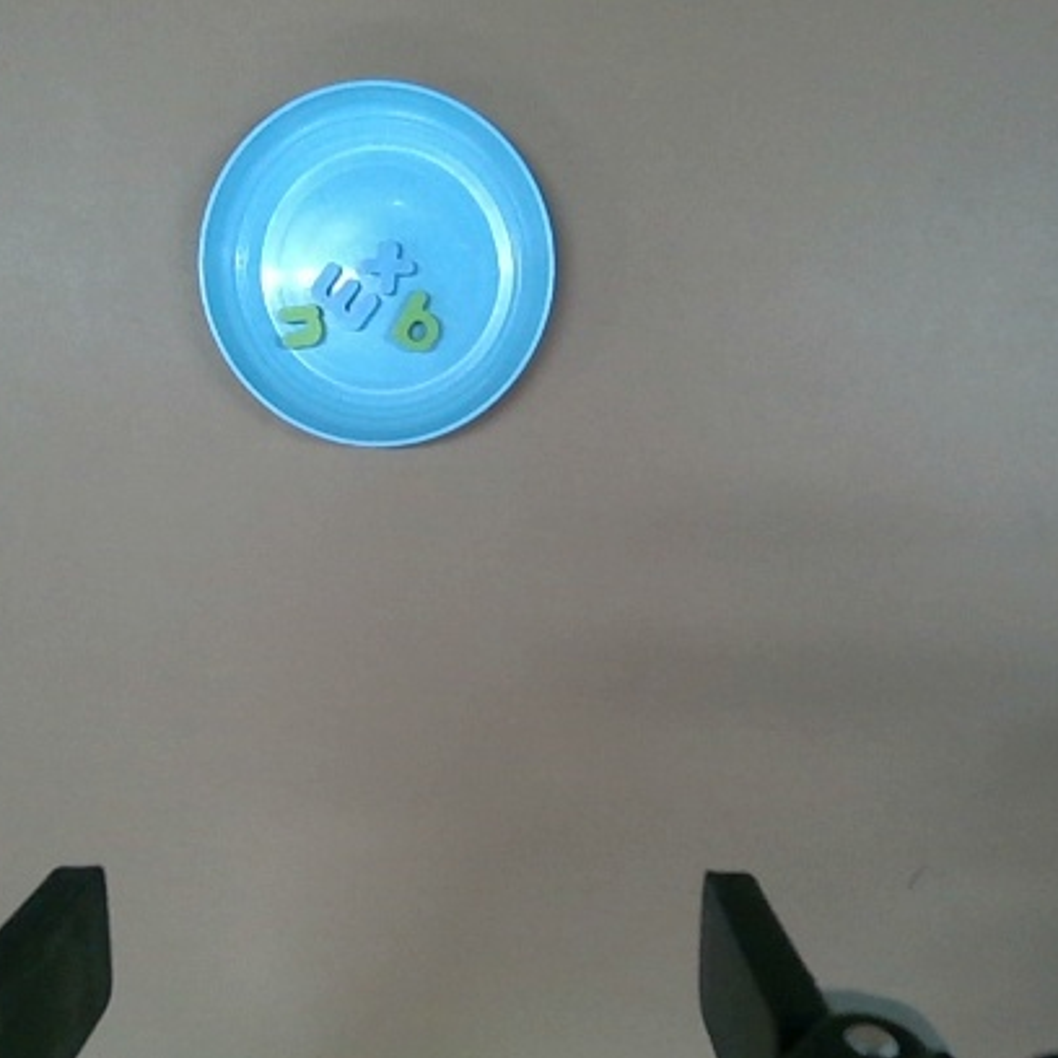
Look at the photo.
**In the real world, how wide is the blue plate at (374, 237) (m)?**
About 0.199 m.

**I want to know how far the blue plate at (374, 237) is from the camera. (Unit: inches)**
About 22.7 in.

